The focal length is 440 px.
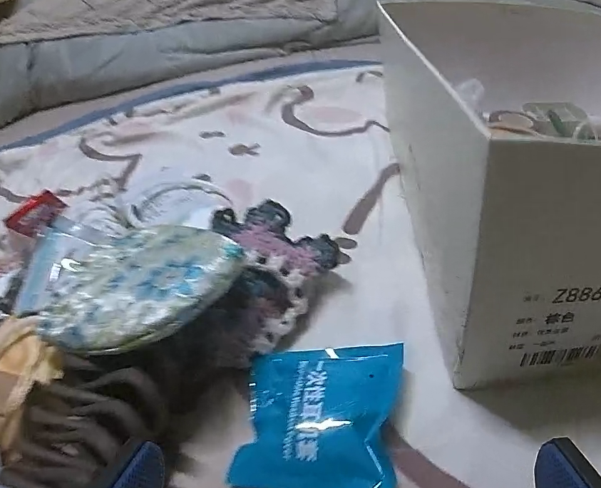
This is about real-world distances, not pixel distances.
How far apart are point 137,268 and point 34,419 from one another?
7.8 cm

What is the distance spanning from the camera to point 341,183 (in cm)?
31.5

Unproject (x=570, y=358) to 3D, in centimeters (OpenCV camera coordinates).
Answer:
(11.2, 4.5, 15.4)

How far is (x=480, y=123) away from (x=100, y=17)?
0.83 metres

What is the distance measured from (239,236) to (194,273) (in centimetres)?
4.6

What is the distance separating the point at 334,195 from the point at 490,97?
20.1cm

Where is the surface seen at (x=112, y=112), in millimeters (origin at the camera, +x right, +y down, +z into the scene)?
(-237, -171, 506)

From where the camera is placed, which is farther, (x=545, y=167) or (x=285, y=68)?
(x=285, y=68)

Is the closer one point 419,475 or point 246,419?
point 419,475

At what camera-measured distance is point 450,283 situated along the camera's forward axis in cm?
16.6

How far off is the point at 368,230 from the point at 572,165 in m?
0.17

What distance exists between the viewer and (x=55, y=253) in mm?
245

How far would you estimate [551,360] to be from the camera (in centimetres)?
15.5

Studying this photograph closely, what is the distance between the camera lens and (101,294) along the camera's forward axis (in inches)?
6.74

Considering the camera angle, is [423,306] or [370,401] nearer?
[370,401]

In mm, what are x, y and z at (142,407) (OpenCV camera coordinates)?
(-60, 58, 147)

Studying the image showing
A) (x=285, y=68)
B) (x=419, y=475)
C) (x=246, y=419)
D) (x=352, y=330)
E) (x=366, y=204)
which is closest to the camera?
(x=419, y=475)

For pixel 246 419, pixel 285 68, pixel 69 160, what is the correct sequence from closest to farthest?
pixel 246 419, pixel 69 160, pixel 285 68

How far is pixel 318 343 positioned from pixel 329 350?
1.8cm

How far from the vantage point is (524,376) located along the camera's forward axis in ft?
0.53

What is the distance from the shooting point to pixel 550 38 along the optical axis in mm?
333

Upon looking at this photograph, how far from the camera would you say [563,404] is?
15.1 centimetres

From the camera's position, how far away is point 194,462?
159 mm
